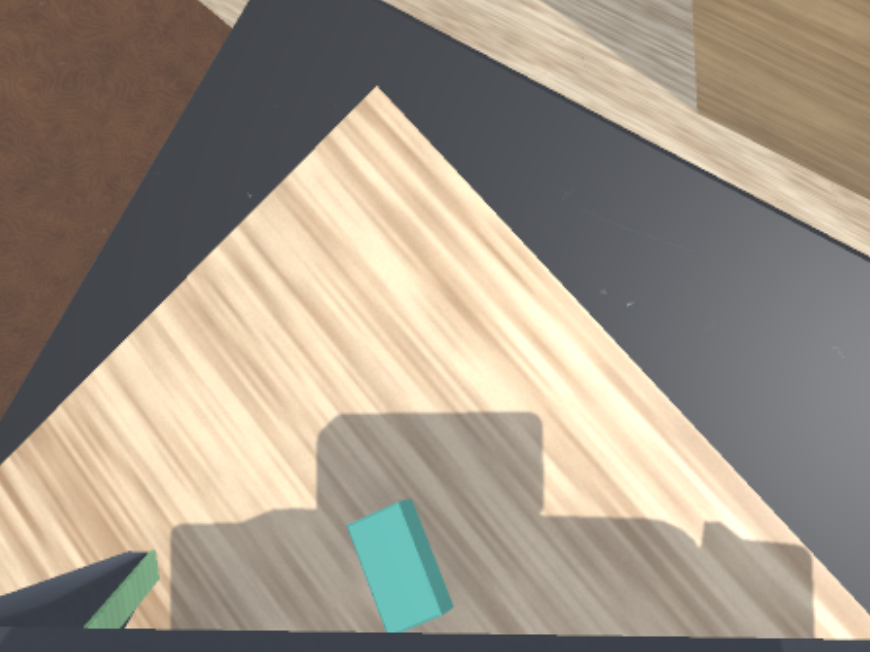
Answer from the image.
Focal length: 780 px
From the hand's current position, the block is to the left.
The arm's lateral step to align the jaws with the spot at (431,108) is 3 cm to the left.
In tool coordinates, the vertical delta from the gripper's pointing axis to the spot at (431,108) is 7 cm up.
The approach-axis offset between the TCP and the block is 9 cm.
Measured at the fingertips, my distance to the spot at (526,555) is 11 cm.
